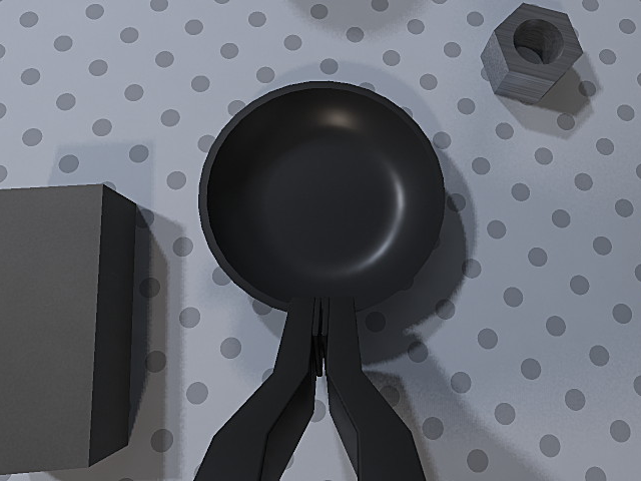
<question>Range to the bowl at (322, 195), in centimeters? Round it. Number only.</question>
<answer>17</answer>
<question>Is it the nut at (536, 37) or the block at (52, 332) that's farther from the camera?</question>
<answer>nut</answer>
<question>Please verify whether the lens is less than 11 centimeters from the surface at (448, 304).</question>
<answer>no</answer>
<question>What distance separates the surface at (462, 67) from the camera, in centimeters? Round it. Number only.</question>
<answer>18</answer>
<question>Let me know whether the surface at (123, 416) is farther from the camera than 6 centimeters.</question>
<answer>yes</answer>
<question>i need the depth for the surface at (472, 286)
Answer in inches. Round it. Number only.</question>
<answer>6</answer>
